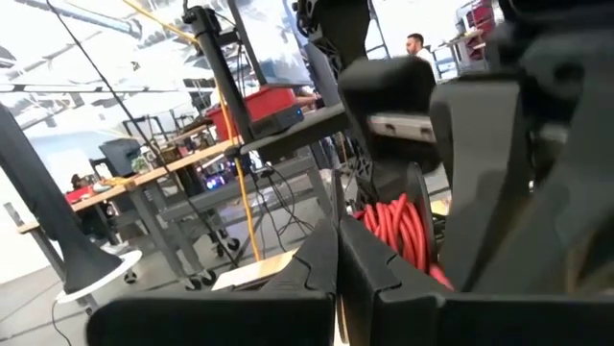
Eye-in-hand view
depth to the surface at (524, 250) (centimetres) = 7.6
line length the surface at (524, 250) to the surface at (552, 178) (centimetres) = 2.0
Euclidean distance the surface at (136, 242) to the surface at (108, 254) (centimetres) = 159.4
depth reading for the surface at (136, 242) (centimetres) = 297.9
the surface at (601, 116) depth (from camera) (centimetres) = 7.5
the surface at (552, 178) range from camera (centimetres) = 7.8
